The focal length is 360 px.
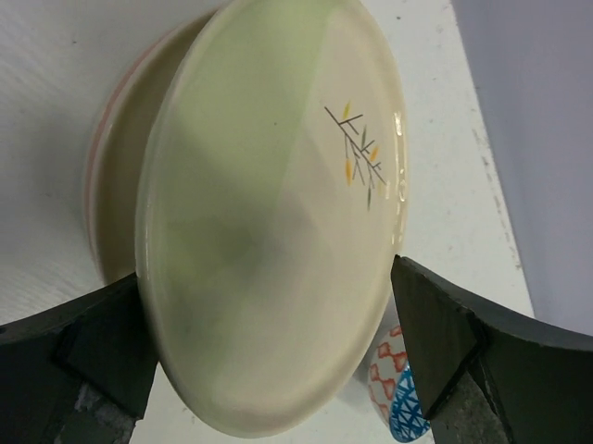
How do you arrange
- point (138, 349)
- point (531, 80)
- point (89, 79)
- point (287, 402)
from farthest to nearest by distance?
point (531, 80) → point (287, 402) → point (89, 79) → point (138, 349)

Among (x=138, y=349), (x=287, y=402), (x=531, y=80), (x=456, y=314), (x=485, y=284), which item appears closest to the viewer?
(x=456, y=314)

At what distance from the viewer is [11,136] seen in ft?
0.48

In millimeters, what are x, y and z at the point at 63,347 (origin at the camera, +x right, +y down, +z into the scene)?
(-52, 27, 78)

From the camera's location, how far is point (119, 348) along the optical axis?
10.1cm

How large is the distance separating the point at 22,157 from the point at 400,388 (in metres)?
0.28

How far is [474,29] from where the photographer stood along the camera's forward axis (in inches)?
13.46

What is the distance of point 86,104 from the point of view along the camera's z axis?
16.0 cm

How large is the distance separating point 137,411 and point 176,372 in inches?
0.68

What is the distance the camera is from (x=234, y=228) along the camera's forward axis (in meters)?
0.14

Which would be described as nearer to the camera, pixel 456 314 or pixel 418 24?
pixel 456 314

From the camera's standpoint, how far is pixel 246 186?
5.58 inches

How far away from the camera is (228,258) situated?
0.455 ft

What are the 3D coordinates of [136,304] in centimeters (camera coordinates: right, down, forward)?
(-5.2, 2.5, 11.3)

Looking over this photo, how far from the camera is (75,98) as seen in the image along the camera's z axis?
6.18 inches

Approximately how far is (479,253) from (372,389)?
240mm

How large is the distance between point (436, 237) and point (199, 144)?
31.1cm

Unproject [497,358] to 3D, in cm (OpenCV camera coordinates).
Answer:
(4.0, 2.8, 7.4)

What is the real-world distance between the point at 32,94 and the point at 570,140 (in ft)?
1.49

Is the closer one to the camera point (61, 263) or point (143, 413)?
point (143, 413)

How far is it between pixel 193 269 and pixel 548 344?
0.338ft

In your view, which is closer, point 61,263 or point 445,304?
point 445,304

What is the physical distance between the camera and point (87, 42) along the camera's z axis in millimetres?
155
